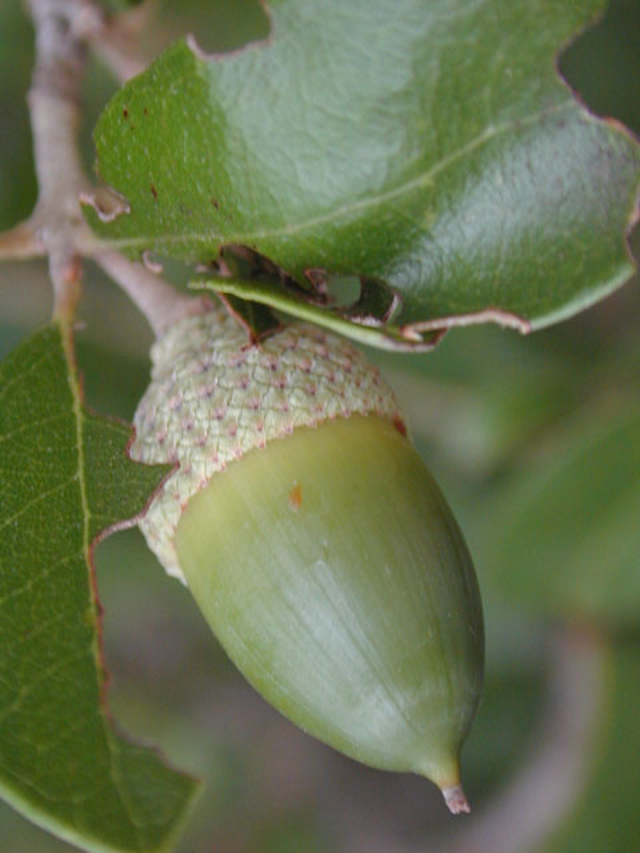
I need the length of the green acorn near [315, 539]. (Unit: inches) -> approx. 1.1in
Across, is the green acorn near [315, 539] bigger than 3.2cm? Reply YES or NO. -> NO
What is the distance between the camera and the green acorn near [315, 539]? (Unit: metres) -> approx. 0.078m
